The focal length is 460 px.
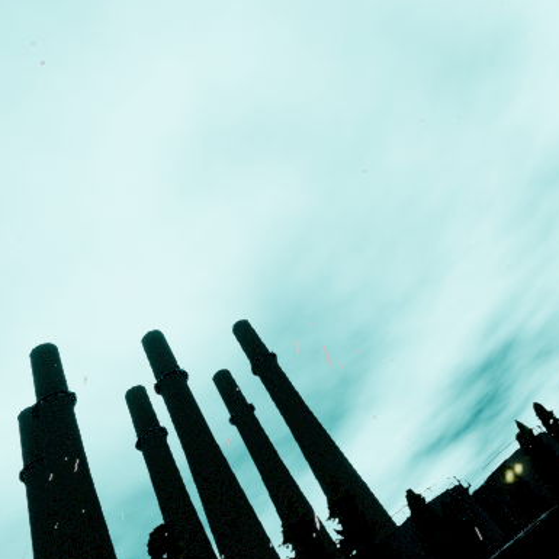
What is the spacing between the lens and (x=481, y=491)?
66407 millimetres

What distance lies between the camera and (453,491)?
56.0m

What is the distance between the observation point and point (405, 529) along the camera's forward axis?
52.5 meters

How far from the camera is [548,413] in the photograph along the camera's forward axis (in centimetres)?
7825

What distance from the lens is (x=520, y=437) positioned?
60414mm

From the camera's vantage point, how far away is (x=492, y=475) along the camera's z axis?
2595 inches
